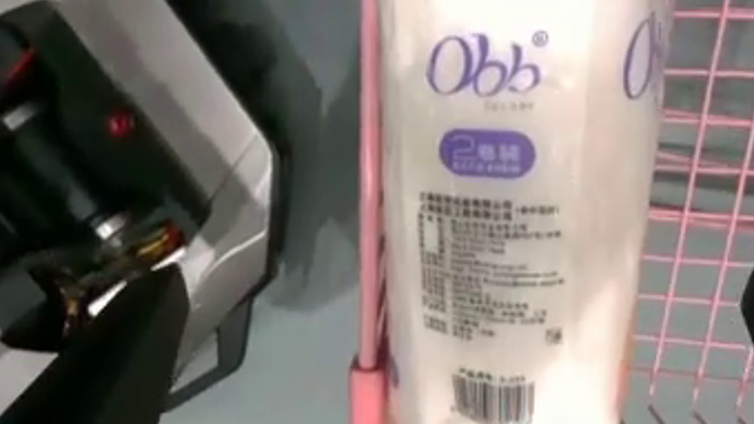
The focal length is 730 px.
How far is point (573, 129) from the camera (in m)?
0.180
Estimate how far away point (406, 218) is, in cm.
20.7
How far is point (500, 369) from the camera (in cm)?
21.0
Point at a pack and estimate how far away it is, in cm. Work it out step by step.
Position in the image: (520, 185)
Opposite edges: (382, 202), (646, 202)
Apparent size = 646 - 382 = 264 px
Real size: about 7.2 cm
Depth = focal length * real size / apparent size = 730 * 7.2 / 264 = 19.9 cm
